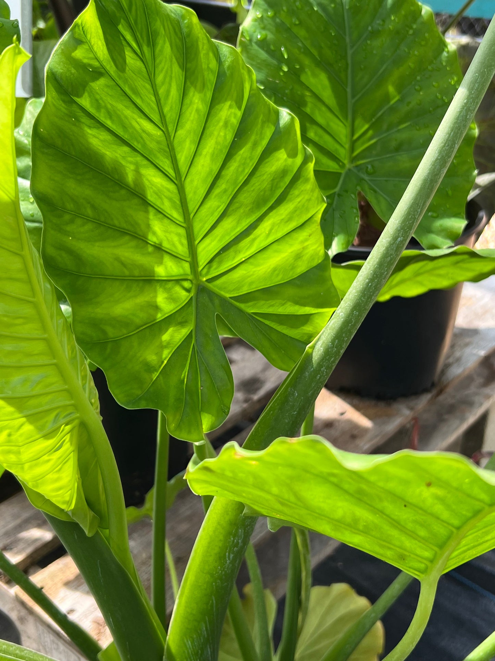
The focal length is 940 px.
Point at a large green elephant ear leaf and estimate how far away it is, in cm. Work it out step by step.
Pixel: (26, 171)
Opposite edges: (26, 104), (37, 250)
Apparent size = √((37 − 26)² + (250 − 104)²) = 146 px
Physical size ≈ 14.2 cm
Distance = focal length × physical size / apparent size = 940 × 14.2 / 146 = 91.4 cm
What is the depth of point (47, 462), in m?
0.806
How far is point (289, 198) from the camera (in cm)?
85.4
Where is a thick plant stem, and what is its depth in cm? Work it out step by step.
Pixel: (159, 522)
Opposite edges: (161, 413), (161, 621)
Apparent size = 621 − 413 = 208 px
Physical size ≈ 22.3 cm
Distance = focal length × physical size / apparent size = 940 × 22.3 / 208 = 100.8 cm
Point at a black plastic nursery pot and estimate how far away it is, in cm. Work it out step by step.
Pixel: (403, 334)
Opposite edges: (362, 394), (482, 211)
Apparent size = √((482 − 362)² + (394 − 211)²) = 219 px
Physical size ≈ 30.0 cm
Distance = focal length × physical size / apparent size = 940 × 30.0 / 219 = 128.8 cm
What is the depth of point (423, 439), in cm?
134.0
